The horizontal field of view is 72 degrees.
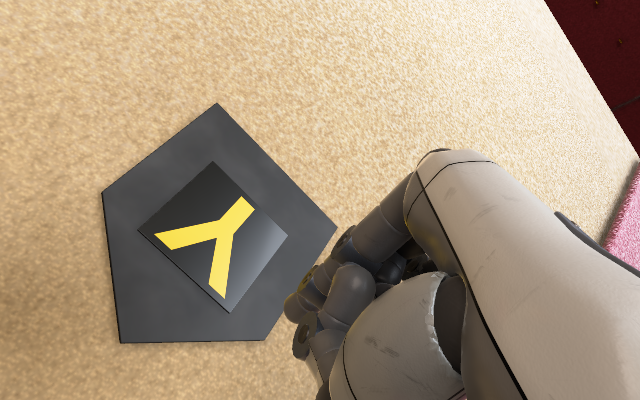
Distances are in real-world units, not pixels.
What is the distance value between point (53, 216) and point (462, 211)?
0.702 feet

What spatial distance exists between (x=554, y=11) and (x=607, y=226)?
157.1 centimetres

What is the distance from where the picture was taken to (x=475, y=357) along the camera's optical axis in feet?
0.264

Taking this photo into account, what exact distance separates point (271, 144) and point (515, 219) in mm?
255

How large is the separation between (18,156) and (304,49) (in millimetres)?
249

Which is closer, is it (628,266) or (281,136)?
(628,266)

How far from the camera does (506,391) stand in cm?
7.2

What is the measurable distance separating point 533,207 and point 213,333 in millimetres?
203

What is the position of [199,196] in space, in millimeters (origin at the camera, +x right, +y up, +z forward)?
(-77, 2, 279)

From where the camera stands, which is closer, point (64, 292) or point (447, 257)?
point (447, 257)

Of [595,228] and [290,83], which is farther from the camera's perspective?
[595,228]

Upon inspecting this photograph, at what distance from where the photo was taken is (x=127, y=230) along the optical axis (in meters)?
0.247

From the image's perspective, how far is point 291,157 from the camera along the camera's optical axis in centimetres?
34.3

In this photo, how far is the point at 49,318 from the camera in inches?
8.40

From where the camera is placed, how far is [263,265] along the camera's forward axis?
288 millimetres

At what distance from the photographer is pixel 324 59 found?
41.0 centimetres

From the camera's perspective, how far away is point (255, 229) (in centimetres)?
29.4

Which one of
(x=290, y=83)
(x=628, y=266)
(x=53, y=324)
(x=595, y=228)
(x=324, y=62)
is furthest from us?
(x=595, y=228)

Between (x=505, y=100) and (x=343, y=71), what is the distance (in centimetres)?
30.7

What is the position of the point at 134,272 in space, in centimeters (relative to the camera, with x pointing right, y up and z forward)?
(-10.2, -4.0, 24.1)

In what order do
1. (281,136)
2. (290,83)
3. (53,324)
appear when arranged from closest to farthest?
(53,324) → (281,136) → (290,83)

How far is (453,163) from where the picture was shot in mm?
125

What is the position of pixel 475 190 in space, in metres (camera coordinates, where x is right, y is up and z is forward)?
(0.039, 0.002, 0.111)
